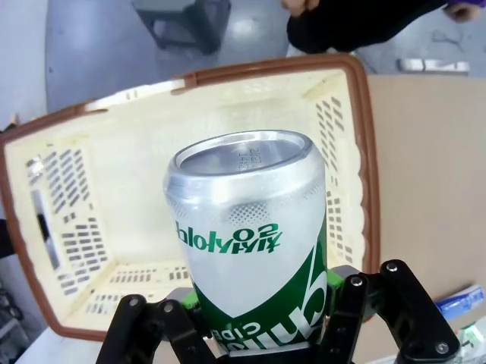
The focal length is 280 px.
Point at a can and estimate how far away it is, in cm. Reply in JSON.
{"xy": [245, 192], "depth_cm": 7.7}
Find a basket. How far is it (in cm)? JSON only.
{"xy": [92, 230], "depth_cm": 39.8}
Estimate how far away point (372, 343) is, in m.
0.475
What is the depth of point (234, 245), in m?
0.082
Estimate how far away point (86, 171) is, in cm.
40.2
